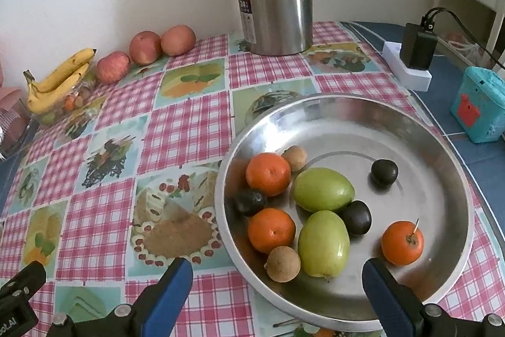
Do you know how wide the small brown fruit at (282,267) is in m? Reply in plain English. Something like 0.023 metres.
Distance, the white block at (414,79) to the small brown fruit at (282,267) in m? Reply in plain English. About 0.323 metres apart.
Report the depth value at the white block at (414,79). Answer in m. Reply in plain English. Close to 0.287 metres.
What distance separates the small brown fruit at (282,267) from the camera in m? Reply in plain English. About 0.161 metres.
